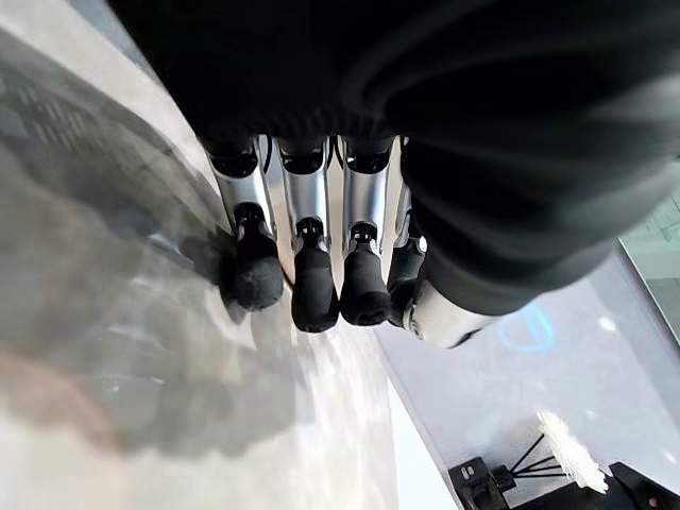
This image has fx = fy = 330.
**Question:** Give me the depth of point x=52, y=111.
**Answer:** 73 millimetres

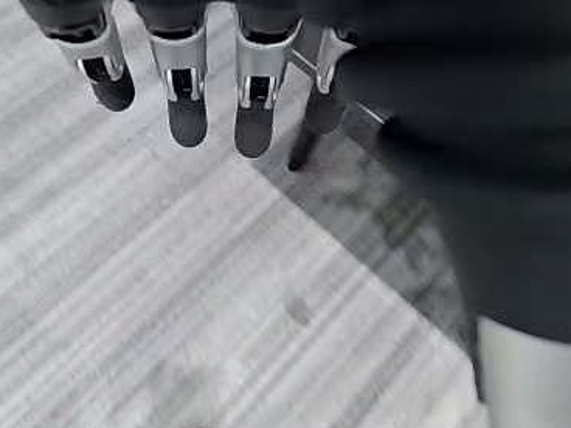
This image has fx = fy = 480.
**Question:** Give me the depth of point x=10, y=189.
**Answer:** 621 millimetres

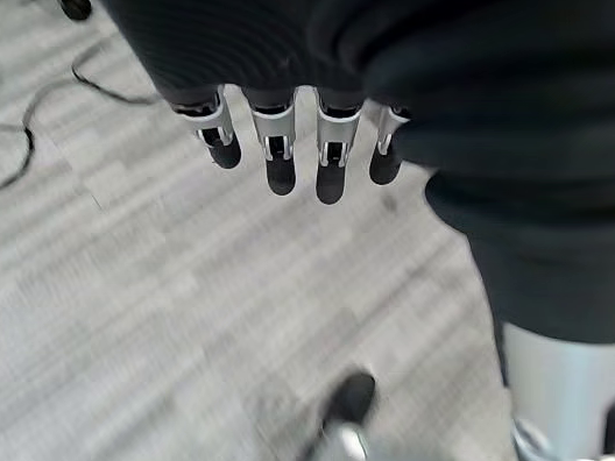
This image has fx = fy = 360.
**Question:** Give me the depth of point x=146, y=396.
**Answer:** 578 millimetres

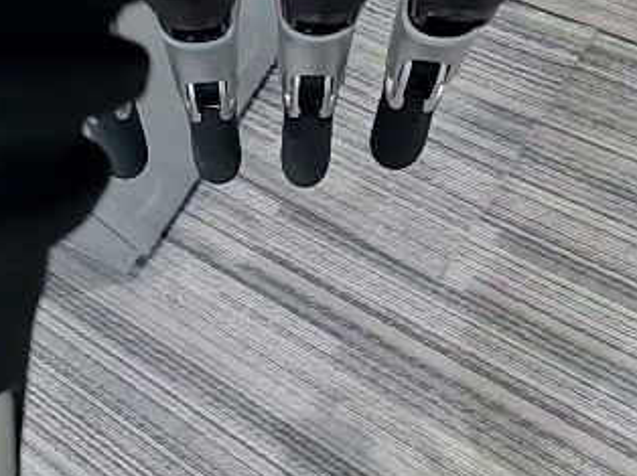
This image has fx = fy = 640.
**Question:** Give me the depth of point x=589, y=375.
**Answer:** 598 millimetres

